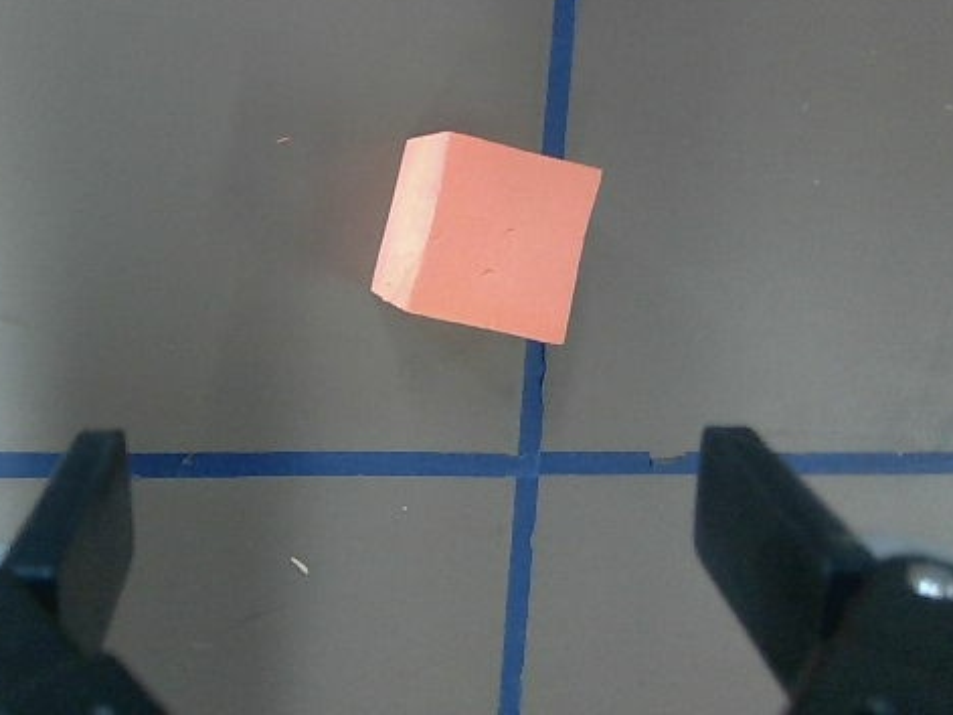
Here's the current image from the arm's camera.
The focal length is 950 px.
Does the orange block lie left or right of the jaws? right
How far to go forward till I'm level with the orange block (centimeters)? No need to be exact. Digits only. 16
